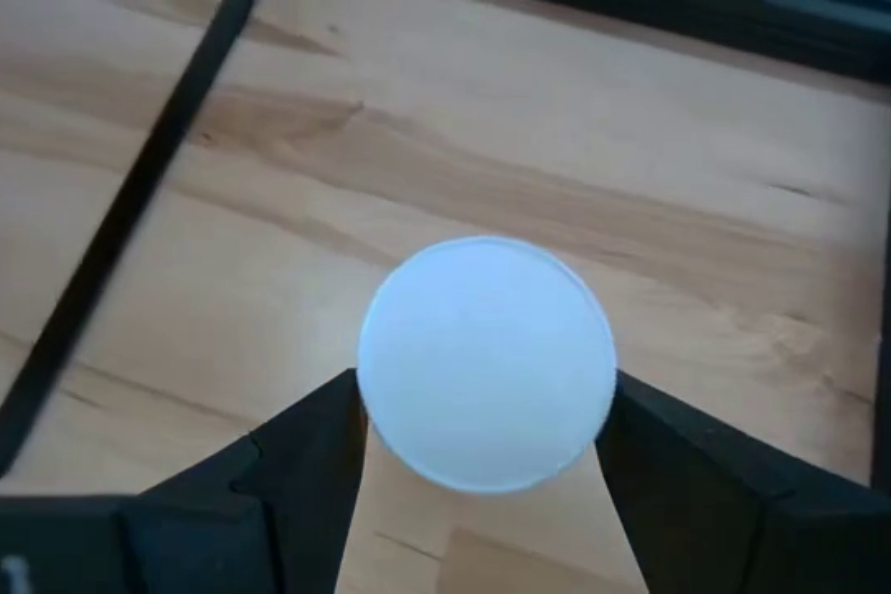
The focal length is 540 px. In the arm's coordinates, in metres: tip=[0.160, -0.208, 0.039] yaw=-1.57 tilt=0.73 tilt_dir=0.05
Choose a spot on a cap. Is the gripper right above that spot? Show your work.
Cap: pixel (391, 411)
Going straight down, the gripper lands at: (484, 390)
Offset right in the image ~ -0.016 m
Offset up in the image ~ -0.008 m
Image right, in the arm's axes = (cos(yaw), sin(yaw)) = (cos(-1.57), sin(-1.57)) = (0.001, -1.000)
Image up, in the arm's axes = (-sin(yaw), cos(yaw)) = (1.000, 0.001)
Move = offset right * image right + offset up * image up = -0.016 * (0.001, -1.000) + (-0.008) * (1.000, 0.001) = (-0.008, 0.016) m
New position = tip + move = (0.160, -0.208) + (-0.008, 0.016) = (0.152, -0.192) m
Length of the move = sqrt((-0.008)**2 + 0.016**2) = 0.018 m
Lined up (within 0.02 m)? 0.018 < 0.02, so yes
